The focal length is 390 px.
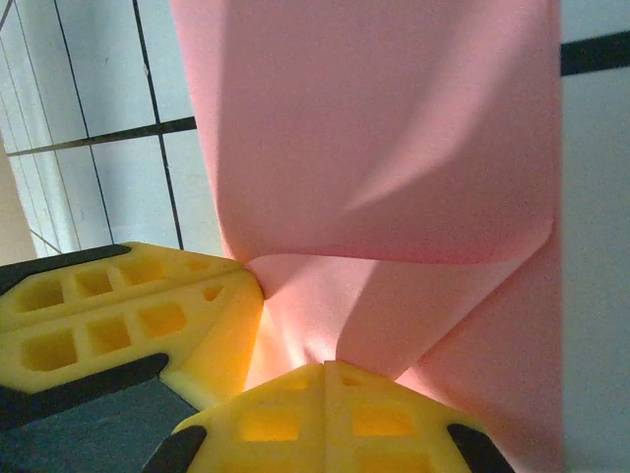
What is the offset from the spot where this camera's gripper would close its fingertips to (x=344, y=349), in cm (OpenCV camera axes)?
(0.5, -0.8, 0.2)

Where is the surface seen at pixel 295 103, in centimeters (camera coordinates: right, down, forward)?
(-0.4, -3.1, 8.7)

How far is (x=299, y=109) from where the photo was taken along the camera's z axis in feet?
0.286

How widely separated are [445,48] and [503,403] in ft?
0.199

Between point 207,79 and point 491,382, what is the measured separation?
0.341 feet

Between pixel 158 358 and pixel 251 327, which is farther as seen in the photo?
pixel 251 327

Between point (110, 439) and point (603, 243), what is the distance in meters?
0.095

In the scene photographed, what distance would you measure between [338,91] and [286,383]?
60mm

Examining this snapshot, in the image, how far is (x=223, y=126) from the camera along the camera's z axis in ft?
0.364

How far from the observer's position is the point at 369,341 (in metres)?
0.087

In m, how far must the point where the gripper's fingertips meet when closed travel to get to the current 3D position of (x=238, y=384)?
0.025

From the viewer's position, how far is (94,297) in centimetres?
9.6

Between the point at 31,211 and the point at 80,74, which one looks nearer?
the point at 80,74

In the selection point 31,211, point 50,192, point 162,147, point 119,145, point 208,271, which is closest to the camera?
point 208,271

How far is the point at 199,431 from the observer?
2.48 inches

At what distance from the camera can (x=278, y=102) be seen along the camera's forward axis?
92 mm

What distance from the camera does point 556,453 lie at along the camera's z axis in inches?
2.49

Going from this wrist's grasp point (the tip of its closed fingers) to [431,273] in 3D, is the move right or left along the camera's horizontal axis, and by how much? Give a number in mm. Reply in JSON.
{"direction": "right", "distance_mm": 20}

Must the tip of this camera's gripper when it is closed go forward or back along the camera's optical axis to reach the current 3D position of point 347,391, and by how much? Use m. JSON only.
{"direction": "back", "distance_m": 0.019}

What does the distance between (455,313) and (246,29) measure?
8.0cm

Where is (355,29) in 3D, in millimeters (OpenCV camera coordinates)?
(8, -39, 71)

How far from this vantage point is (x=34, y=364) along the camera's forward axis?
8.4cm

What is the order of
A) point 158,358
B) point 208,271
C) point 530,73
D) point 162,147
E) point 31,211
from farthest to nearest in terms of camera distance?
point 31,211, point 162,147, point 208,271, point 158,358, point 530,73

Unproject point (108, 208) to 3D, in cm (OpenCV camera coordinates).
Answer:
(-11.7, -1.8, 22.0)

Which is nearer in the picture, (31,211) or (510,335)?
(510,335)

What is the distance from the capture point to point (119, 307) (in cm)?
9.3
